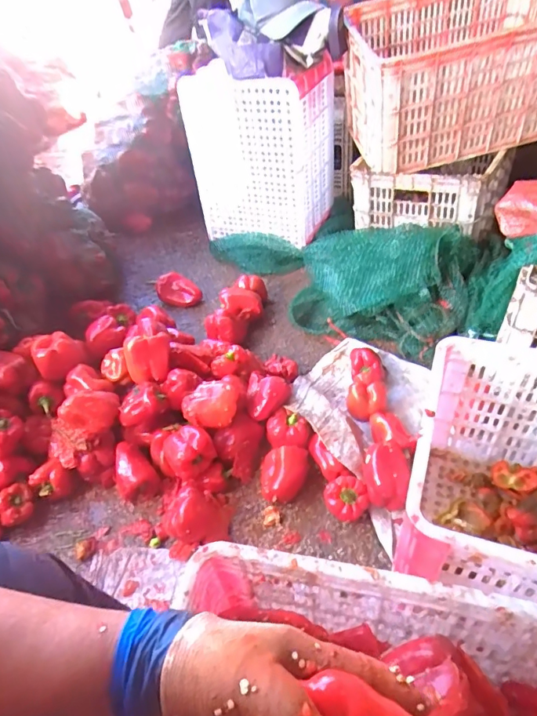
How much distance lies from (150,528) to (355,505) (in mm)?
374

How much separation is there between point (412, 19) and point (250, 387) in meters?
1.137

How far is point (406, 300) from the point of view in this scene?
110.0 centimetres

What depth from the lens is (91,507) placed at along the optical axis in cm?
89.3

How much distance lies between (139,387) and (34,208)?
62.0 centimetres

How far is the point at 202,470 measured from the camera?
0.885 metres

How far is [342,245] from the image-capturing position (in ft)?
3.861

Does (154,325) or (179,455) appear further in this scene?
(154,325)

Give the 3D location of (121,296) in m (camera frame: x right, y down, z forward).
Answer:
(-0.427, -0.177, 1.362)

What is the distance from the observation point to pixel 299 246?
1.460m

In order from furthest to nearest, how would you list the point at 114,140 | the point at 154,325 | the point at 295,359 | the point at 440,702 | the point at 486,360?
1. the point at 114,140
2. the point at 295,359
3. the point at 154,325
4. the point at 486,360
5. the point at 440,702

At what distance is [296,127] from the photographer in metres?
1.251

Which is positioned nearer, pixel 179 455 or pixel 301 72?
pixel 179 455

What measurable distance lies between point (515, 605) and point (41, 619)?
1.419ft

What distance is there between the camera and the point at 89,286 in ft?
4.272

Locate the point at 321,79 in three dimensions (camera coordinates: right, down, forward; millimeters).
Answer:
(150, -783, 1329)

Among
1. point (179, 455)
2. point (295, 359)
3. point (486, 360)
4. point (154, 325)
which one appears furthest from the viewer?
point (295, 359)

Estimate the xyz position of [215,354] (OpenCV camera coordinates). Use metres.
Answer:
(-0.114, -0.005, 1.010)

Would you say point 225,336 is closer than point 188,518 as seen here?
No

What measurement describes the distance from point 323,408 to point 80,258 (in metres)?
0.813

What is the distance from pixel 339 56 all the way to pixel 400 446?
1.102 m

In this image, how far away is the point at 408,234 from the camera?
3.701ft

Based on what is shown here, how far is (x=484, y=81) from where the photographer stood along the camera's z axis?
1.098m
